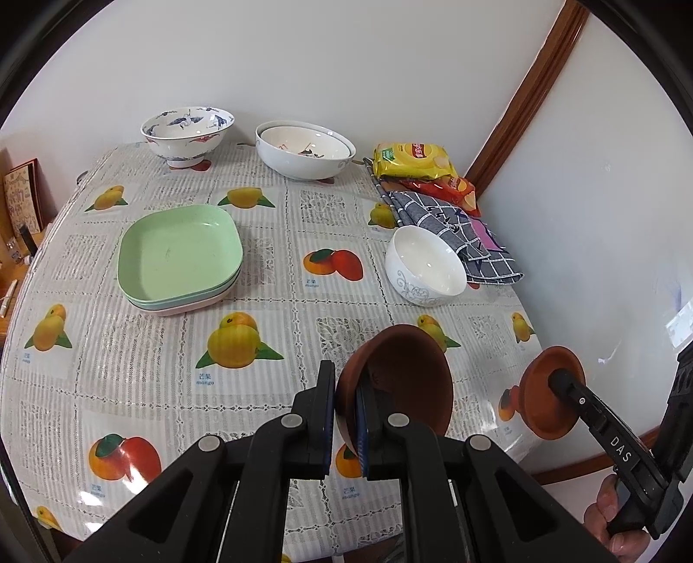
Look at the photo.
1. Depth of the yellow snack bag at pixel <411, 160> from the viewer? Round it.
Approx. 50 cm
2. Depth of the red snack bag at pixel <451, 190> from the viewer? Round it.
Approx. 54 cm
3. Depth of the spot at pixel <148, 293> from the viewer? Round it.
Approx. 23 cm
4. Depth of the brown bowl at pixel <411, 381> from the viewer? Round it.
Approx. 14 cm
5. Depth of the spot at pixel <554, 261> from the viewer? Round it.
Approx. 50 cm
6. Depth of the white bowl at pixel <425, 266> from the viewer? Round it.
Approx. 38 cm
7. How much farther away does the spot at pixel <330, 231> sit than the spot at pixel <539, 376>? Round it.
Approx. 24 cm
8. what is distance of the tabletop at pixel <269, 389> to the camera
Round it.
Approx. 24 cm
